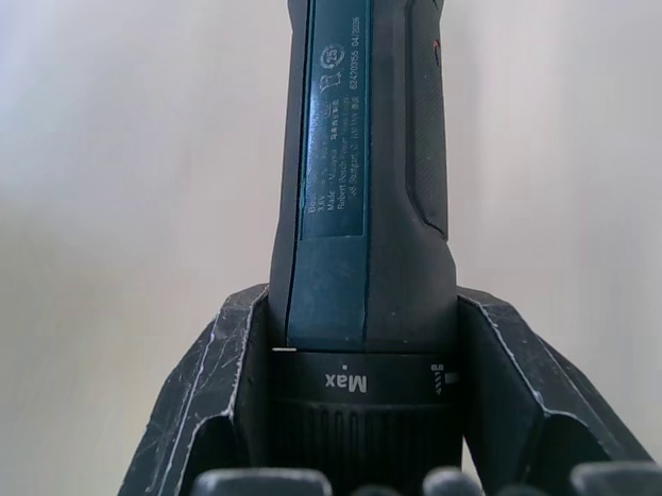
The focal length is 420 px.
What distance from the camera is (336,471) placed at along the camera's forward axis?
0.07 meters

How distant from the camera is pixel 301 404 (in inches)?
2.75

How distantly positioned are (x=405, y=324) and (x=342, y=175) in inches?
1.13

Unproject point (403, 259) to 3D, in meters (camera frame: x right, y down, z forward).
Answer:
(0.012, 0.002, 0.072)

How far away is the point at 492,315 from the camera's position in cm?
7.3

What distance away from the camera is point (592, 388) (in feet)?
0.20

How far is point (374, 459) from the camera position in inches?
2.62

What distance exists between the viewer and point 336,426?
67 mm

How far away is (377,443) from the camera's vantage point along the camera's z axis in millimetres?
67

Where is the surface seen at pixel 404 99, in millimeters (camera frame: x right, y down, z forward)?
(14, -29, 80)

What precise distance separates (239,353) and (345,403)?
1.9 centimetres

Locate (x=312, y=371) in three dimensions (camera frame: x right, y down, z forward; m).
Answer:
(-0.003, 0.021, 0.070)

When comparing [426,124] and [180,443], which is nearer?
[180,443]

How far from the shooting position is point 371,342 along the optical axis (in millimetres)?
69

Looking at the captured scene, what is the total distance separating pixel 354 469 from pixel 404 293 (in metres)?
0.03

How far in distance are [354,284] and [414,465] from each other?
3.1 cm

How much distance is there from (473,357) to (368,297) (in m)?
0.02

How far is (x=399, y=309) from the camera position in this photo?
7.1 cm

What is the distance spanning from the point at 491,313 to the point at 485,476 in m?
0.03
